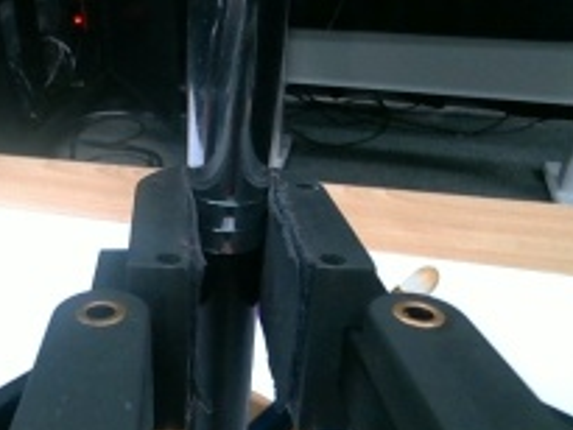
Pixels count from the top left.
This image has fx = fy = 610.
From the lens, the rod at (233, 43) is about 82 mm away.
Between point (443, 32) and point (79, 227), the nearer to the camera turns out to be point (79, 227).
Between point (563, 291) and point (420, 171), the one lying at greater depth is point (420, 171).
